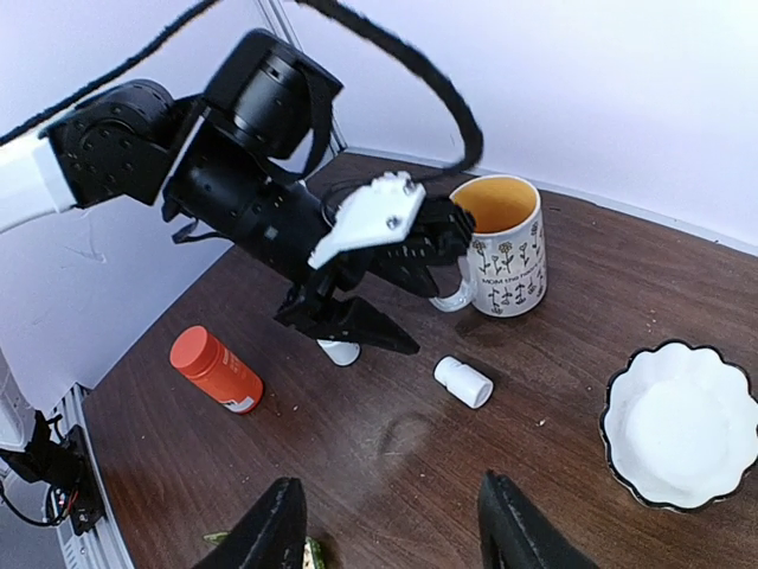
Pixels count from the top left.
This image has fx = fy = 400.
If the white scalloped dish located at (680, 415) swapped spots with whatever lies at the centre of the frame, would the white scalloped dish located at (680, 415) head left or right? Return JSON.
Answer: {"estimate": "left"}
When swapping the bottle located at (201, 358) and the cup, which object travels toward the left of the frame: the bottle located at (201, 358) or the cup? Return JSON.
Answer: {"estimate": "the cup"}
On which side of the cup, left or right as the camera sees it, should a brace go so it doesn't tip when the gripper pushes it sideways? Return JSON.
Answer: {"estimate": "right"}
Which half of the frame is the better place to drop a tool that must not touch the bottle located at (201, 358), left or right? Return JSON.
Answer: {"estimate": "right"}
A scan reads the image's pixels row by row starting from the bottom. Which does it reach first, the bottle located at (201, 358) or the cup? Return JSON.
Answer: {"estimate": "the bottle"}
